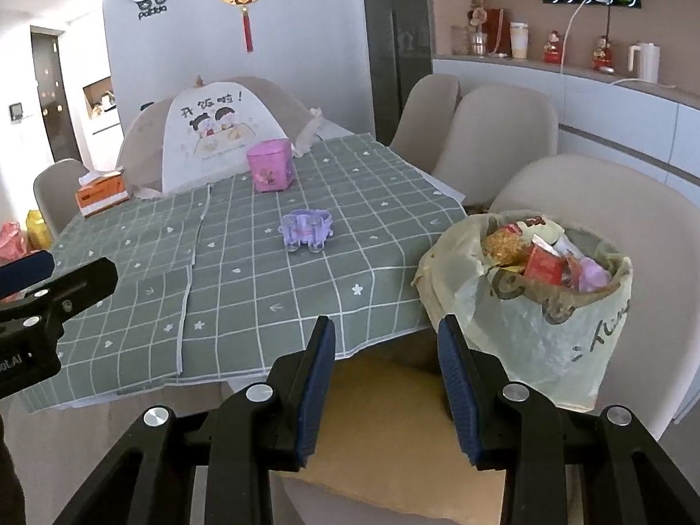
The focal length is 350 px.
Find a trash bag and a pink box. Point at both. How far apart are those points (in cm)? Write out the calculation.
Trash bag: at (554, 338), depth ≈ 29.2 cm
Pink box: at (268, 157), depth ≈ 63.4 cm
Difference across the image ≈ 45.1 cm
Depth difference = 63.4 - 29.2 = 34.2 cm
Distance = sqrt(difference across the image^2 + depth difference^2) = sqrt(45.1^2 + 34.2^2) = 56.6 cm
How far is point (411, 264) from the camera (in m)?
0.471
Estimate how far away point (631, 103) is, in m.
0.772
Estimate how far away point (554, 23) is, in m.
1.165
